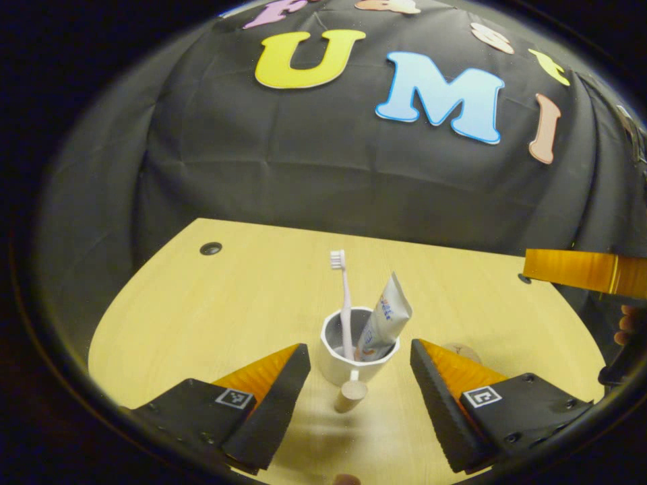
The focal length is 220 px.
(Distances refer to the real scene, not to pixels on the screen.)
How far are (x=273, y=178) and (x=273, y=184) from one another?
2.1 cm

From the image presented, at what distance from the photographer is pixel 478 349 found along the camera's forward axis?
0.871 feet

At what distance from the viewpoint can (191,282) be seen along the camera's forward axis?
1.290 ft

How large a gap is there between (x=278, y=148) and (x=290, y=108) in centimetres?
14.1

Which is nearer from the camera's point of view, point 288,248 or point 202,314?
point 202,314

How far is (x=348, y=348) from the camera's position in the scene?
0.666 ft

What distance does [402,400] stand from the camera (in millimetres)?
203

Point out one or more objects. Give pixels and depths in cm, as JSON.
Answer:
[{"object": "wooden handle", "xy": [350, 395], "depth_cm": 13.7}, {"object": "white cup", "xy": [344, 368], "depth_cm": 18.0}, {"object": "light wooden desk", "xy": [246, 296], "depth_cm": 37.8}, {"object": "white toothbrush", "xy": [346, 327], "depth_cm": 21.0}, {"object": "toothpaste tube", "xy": [385, 320], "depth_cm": 16.2}]

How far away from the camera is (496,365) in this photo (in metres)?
0.22

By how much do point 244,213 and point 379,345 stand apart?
2.036 feet

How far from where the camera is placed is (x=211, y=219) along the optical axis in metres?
0.69

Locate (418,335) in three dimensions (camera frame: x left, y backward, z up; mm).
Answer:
(-157, -312, -182)

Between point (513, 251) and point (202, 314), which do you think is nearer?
point (202, 314)

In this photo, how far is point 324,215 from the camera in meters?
0.64

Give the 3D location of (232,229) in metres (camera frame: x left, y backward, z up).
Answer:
(0.275, -0.610, 0.046)

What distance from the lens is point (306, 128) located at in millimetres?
518

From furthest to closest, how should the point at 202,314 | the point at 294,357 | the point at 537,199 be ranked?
the point at 537,199, the point at 202,314, the point at 294,357

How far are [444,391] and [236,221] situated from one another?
73.4 cm
